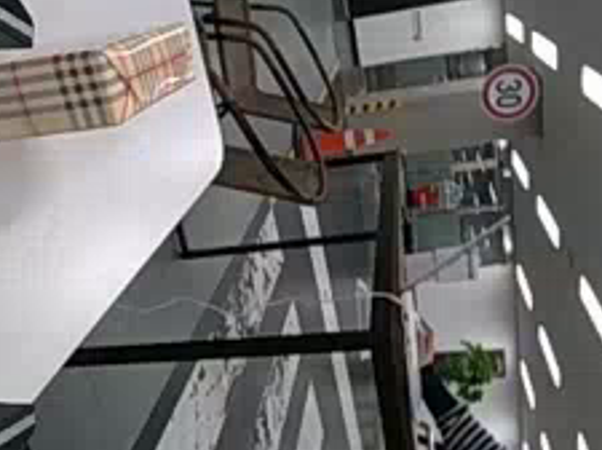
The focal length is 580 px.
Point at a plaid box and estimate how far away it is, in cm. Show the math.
Pixel: (81, 89)
Opposite edges: (29, 59), (45, 135)
Span in pixels = sqrt((45 - 29)^2 + (135 - 59)^2) = 78 px
Physical span ≈ 2.9 cm
Depth = focal length * physical span / span in pixels = 580 * 2.9 / 78 = 21.6 cm
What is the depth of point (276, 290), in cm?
386.8
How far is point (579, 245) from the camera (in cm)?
647.3
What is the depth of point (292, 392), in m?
3.93
